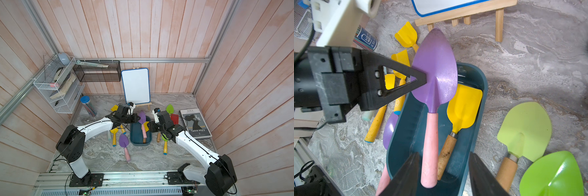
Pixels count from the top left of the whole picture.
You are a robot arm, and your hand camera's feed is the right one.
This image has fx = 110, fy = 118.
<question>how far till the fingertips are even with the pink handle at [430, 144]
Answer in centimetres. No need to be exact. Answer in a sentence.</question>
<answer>The pink handle at [430, 144] lies ahead of the gripper tips, along the gripper axis, by 5 centimetres.</answer>
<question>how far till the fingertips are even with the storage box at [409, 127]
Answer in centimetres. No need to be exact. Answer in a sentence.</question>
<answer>The storage box at [409, 127] lies ahead of the gripper tips, along the gripper axis, by 15 centimetres.</answer>
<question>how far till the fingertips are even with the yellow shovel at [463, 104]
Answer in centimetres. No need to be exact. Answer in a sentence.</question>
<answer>The yellow shovel at [463, 104] lies ahead of the gripper tips, along the gripper axis, by 15 centimetres.</answer>
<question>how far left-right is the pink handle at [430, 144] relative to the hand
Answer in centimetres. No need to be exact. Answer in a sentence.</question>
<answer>The left-right offset of the pink handle at [430, 144] with respect to the end effector is 2 centimetres to the left.</answer>
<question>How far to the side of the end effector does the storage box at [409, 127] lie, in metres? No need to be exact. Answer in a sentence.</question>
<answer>For the fingers to line up with the storage box at [409, 127], the hand should shift 0.09 metres to the left.</answer>
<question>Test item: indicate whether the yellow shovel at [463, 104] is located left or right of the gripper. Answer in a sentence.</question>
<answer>To center on the yellow shovel at [463, 104], the arm must translate right.</answer>
